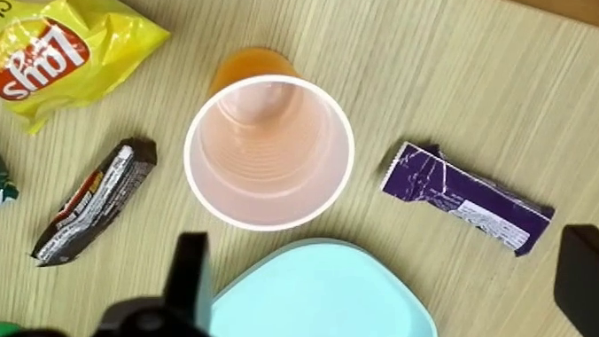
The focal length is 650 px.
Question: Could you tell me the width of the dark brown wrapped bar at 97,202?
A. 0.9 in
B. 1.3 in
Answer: B

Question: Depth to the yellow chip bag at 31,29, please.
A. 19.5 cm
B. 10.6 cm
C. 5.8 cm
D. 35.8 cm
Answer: D

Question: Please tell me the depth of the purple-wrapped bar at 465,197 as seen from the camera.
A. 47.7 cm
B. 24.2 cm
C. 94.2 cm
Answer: A

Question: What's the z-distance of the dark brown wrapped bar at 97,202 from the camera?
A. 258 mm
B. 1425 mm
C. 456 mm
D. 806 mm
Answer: C

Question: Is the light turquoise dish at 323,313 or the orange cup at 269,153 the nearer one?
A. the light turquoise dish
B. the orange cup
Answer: B

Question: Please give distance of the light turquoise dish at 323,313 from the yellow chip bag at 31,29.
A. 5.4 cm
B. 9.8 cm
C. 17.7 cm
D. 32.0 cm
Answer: D

